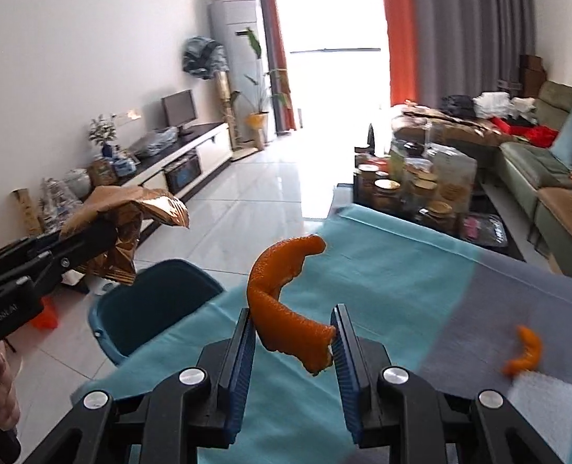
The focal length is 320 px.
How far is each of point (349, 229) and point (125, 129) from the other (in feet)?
7.68

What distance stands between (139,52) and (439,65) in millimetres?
3066

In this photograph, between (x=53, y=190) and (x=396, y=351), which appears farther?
(x=53, y=190)

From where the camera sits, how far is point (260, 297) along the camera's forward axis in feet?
0.39

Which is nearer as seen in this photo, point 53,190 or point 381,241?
point 381,241

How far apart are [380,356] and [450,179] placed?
111.4 centimetres

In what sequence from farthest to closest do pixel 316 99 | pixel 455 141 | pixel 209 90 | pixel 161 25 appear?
pixel 316 99
pixel 209 90
pixel 161 25
pixel 455 141

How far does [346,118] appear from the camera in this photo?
3858 millimetres

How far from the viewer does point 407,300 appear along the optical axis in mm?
322

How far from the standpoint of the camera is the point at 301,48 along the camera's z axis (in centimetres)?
353.0

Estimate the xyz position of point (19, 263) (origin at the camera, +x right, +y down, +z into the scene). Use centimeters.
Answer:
(-17.7, 1.9, 15.8)

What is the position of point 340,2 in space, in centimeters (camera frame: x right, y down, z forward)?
(62.8, -274.7, 307.8)

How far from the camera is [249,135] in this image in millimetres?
3495

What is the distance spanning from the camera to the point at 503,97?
7.521 ft

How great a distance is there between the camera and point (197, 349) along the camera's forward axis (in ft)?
0.97

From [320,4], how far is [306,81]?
104.8 cm

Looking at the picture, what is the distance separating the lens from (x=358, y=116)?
12.478 ft

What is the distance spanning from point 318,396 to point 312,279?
153 mm

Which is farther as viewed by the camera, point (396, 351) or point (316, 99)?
point (316, 99)

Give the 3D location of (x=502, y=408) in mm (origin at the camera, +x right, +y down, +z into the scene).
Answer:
(56, 45, 59)

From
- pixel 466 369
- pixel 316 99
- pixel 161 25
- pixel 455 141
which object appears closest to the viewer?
pixel 466 369

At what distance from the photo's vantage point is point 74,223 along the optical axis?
0.18 m

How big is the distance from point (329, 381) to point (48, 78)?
7.280ft
